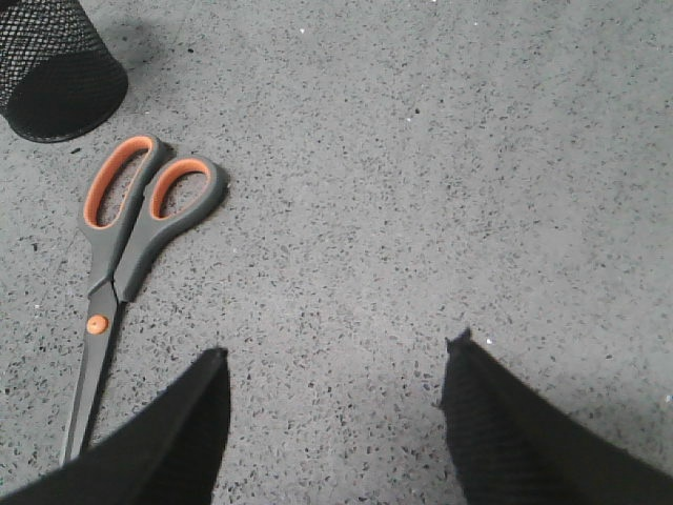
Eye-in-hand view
What direction, left or right, puts the gripper in line with the scissors at [127, 244]? Tell me briefly. The lateral correction needed for the scissors at [127, 244] is to the left.
In the approach direction, what's the distance between the fingertips and the scissors at [127, 244]? Tell me briefly. Along the tool axis, the scissors at [127, 244] sits beyond the tool tip by 0.17 m.
